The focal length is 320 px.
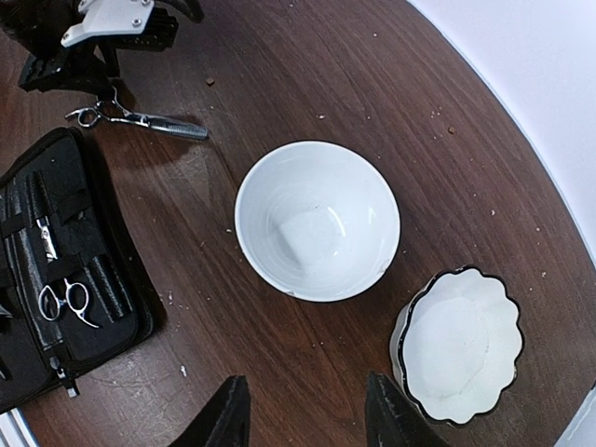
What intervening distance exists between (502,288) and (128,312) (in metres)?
0.323

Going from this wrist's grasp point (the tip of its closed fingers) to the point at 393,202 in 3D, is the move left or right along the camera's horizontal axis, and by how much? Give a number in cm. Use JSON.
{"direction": "right", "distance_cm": 6.5}

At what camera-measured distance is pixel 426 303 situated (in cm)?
26.2

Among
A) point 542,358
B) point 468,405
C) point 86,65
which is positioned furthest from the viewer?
point 542,358

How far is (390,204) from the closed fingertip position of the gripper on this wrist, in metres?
0.163

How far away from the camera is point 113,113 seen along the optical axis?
0.276m

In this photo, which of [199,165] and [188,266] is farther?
[199,165]

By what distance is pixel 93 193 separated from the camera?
237mm

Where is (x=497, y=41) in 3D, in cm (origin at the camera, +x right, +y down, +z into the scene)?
(29.7, -27.5, 36.4)

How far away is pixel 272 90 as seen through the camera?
1.036 feet

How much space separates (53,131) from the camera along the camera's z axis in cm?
23.7

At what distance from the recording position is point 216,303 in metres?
0.245

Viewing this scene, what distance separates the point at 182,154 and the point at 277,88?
123mm

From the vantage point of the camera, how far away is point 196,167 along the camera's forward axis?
27.6 cm

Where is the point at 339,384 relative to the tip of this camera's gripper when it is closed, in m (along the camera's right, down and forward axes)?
(0.029, 0.083, 0.150)

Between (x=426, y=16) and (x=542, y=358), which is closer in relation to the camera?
(x=542, y=358)

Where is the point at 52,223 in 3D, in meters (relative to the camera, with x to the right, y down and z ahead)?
(-0.228, 0.001, 0.226)

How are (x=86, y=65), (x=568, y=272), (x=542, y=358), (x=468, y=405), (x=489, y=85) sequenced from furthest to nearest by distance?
(x=489, y=85) → (x=568, y=272) → (x=542, y=358) → (x=468, y=405) → (x=86, y=65)

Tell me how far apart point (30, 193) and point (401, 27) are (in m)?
0.518

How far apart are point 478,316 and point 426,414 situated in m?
0.116

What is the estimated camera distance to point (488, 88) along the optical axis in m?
0.394

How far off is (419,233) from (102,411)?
33.6 centimetres

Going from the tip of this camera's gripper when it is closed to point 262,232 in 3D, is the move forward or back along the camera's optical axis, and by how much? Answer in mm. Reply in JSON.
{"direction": "forward", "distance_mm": 147}

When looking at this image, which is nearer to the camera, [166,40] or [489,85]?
[166,40]

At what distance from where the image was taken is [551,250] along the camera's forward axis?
1.081 feet

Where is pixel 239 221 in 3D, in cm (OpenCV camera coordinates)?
(-4.1, 0.0, 20.2)

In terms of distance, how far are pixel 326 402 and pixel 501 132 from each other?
40.0cm
